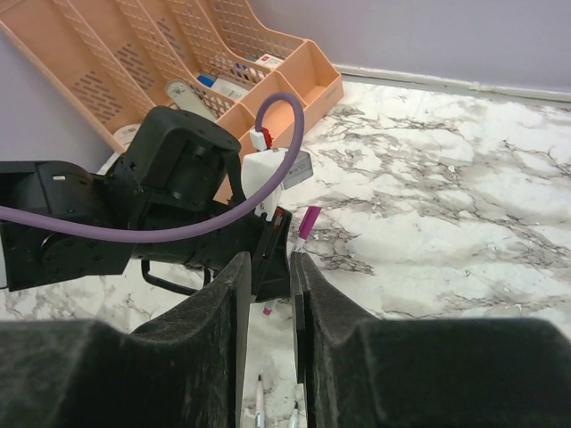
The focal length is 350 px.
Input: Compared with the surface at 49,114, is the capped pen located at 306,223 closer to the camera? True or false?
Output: true
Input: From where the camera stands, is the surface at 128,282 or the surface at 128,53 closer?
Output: surface at 128,282
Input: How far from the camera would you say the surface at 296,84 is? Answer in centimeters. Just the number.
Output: 58.9
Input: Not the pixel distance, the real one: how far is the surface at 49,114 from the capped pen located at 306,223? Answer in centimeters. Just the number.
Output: 50.4
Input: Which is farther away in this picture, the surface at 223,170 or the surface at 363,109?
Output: surface at 363,109
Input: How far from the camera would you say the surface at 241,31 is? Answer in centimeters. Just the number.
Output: 66.2
